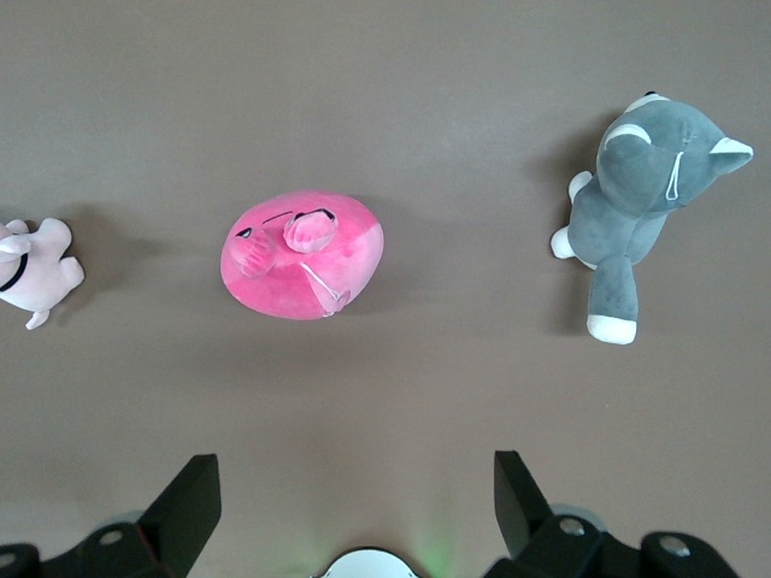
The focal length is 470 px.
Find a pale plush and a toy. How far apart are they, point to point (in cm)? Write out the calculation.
Pale plush: at (36, 277), depth ≈ 57.4 cm
Toy: at (304, 252), depth ≈ 44.5 cm
Gap across the image ≈ 35.7 cm
Depth gap = 57.4 - 44.5 = 12.9 cm
Distance = √(gap across the image² + depth gap²) = √(35.7² + 12.9²) = 38.0 cm
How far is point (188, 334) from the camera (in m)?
0.652
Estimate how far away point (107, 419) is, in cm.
68.3
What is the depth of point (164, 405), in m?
0.675
